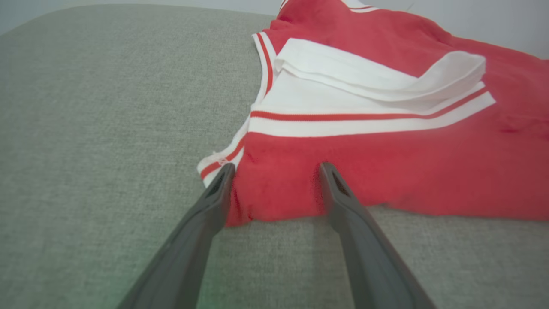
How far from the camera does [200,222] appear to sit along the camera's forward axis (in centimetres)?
7.3

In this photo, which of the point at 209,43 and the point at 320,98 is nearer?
the point at 320,98

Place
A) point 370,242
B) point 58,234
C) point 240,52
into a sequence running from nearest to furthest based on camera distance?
1. point 370,242
2. point 58,234
3. point 240,52

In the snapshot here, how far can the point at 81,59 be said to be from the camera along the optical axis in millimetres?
161

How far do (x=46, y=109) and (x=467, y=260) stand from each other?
258 millimetres

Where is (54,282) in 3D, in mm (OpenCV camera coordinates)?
(-90, 48, 78)

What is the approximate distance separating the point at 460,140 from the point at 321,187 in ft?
0.335

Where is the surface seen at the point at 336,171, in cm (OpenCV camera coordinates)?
(2.9, 0.4, 9.9)

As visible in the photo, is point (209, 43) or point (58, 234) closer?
point (58, 234)

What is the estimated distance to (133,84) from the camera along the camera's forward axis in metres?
0.143

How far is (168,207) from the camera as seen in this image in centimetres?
9.7

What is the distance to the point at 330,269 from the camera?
0.293 feet

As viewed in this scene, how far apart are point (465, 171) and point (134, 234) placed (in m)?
0.179

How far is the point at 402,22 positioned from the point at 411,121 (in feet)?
0.539

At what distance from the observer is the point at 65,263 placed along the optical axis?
3.22 inches

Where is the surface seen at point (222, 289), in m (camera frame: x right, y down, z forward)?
(-0.021, 0.051, 0.083)

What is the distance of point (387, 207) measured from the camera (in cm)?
11.0

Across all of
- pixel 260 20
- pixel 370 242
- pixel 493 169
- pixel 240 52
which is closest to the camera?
pixel 370 242

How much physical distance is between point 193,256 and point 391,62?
206 millimetres

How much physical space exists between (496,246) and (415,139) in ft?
0.228

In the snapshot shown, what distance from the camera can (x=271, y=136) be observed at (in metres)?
0.119

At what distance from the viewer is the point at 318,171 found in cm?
11.2

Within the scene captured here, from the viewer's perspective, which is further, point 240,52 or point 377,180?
point 240,52
